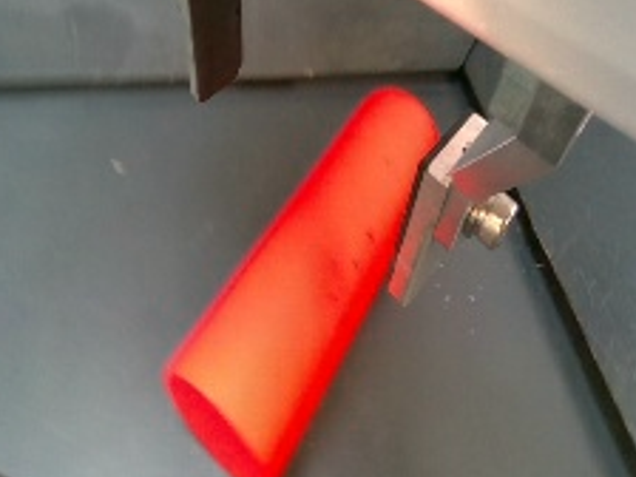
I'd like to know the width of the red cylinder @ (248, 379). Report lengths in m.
0.049 metres
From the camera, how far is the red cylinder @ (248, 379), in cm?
14.9 centimetres
